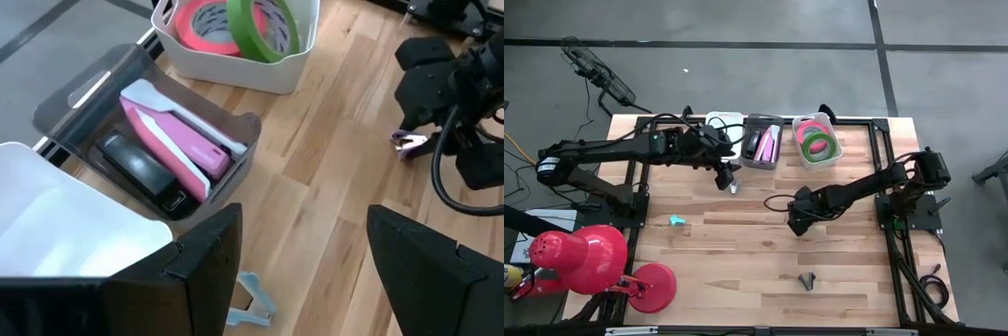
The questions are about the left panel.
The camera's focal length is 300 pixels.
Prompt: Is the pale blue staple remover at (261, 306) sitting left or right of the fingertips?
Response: Going by the photo, left.

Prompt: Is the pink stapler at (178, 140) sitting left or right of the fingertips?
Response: Going by the photo, left.

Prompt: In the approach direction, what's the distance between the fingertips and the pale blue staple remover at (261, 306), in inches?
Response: Estimated 5.4in.

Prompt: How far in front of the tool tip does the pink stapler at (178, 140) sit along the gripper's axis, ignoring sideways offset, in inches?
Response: Estimated 9.4in.

